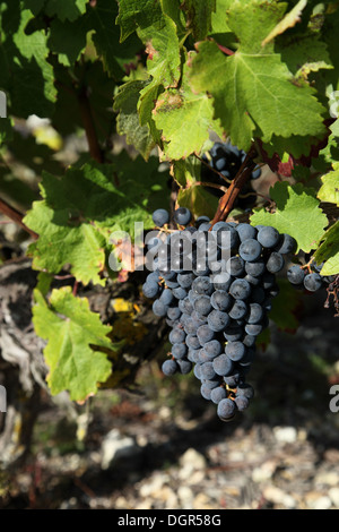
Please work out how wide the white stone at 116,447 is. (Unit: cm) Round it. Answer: 4 cm.
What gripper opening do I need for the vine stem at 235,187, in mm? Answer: 8 mm.
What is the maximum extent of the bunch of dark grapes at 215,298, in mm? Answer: 151 mm.
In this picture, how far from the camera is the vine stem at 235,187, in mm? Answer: 602 mm.
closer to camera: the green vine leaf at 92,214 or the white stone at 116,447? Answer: The green vine leaf.
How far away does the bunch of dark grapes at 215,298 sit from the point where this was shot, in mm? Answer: 568 mm.
